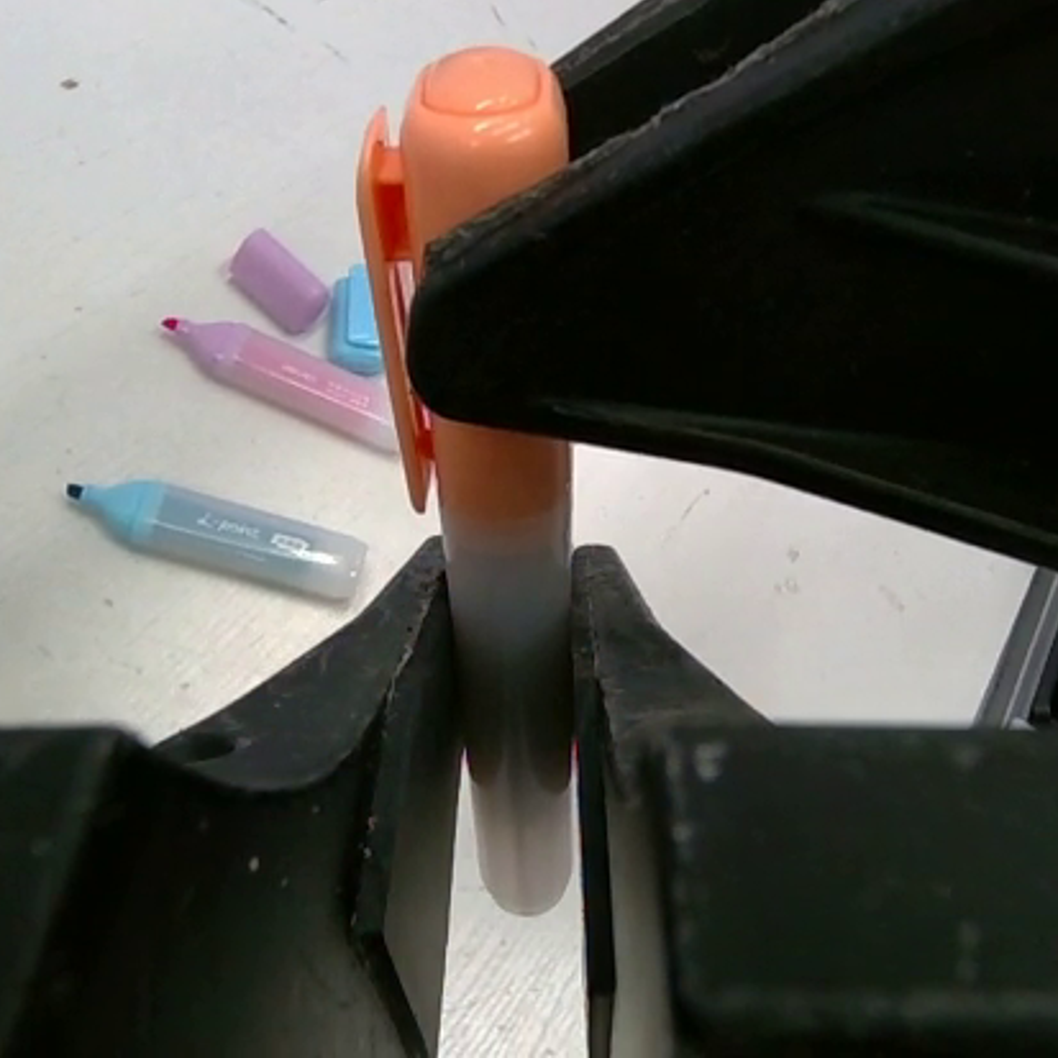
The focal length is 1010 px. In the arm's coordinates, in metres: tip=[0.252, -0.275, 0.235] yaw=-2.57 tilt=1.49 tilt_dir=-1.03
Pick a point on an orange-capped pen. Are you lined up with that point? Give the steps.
Orange-capped pen: at (490, 165)
Going straight down, the gripper lands at: (523, 565)
Offset right in the picture ~ -0.027 m
Offset up in the picture ~ -0.004 m
Picture right, in the arm's axes = (cos(yaw), sin(yaw)) = (cos(-2.57), sin(-2.57)) = (-0.841, -0.541)
Picture up, in the arm's axes = (-sin(yaw), cos(yaw)) = (0.541, -0.841)
Move = offset right * picture right + offset up * picture up = -0.027 * (-0.841, -0.541) + (-0.004) * (0.541, -0.841) = (0.021, 0.018) m
Goal = tip + move = (0.252, -0.275) + (0.021, 0.018) = (0.273, -0.257) m
Length of the move = sqrt(0.021**2 + 0.018**2) = 0.028 m
Lined up (within 0.02 m)? 0.028 >= 0.02, so no
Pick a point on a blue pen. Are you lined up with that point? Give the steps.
Blue pen: at (224, 539)
Going straight down, the gripper lands at: (523, 565)
Offset right in the picture ~ -0.044 m
Offset up in the picture ~ 0.101 m
Picture right, in the arm's axes = (cos(yaw), sin(yaw)) = (cos(-2.57), sin(-2.57)) = (-0.841, -0.541)
Picture up, in the arm's axes = (-sin(yaw), cos(yaw)) = (0.541, -0.841)
Move = offset right * picture right + offset up * picture up = -0.044 * (-0.841, -0.541) + 0.101 * (0.541, -0.841) = (0.092, -0.061) m
Goal = tip + move = (0.252, -0.275) + (0.092, -0.061) = (0.344, -0.336) m
Length of the move = sqrt(0.092**2 + (-0.061)**2) = 0.110 m
Lined up (within 0.02 m)? 0.110 >= 0.02, so no
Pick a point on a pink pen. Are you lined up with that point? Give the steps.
Pink pen: at (285, 372)
Going straight down, the gripper lands at: (523, 565)
Offset right in the picture ~ -0.035 m
Offset up in the picture ~ 0.173 m
Picture right, in the arm's axes = (cos(yaw), sin(yaw)) = (cos(-2.57), sin(-2.57)) = (-0.841, -0.541)
Picture up, in the arm's axes = (-sin(yaw), cos(yaw)) = (0.541, -0.841)
Move = offset right * picture right + offset up * picture up = -0.035 * (-0.841, -0.541) + 0.173 * (0.541, -0.841) = (0.123, -0.127) m
Goal = tip + move = (0.252, -0.275) + (0.123, -0.127) = (0.375, -0.402) m
Length of the move = sqrt(0.123**2 + (-0.127)**2) = 0.177 m
Lined up (within 0.02 m)? 0.177 >= 0.02, so no
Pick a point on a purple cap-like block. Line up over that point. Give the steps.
Purple cap-like block: at (277, 283)
Going straight down, the gripper lands at: (523, 565)
Offset right in the picture ~ -0.045 m
Offset up in the picture ~ 0.212 m
Picture right, in the arm's axes = (cos(yaw), sin(yaw)) = (cos(-2.57), sin(-2.57)) = (-0.841, -0.541)
Picture up, in the arm's axes = (-sin(yaw), cos(yaw)) = (0.541, -0.841)
Move = offset right * picture right + offset up * picture up = -0.045 * (-0.841, -0.541) + 0.212 * (0.541, -0.841) = (0.153, -0.154) m
Goal = tip + move = (0.252, -0.275) + (0.153, -0.154) = (0.405, -0.429) m
Length of the move = sqrt(0.153**2 + (-0.154)**2) = 0.217 m
Lined up to begin with (within 0.02 m)? 0.217 >= 0.02, so no
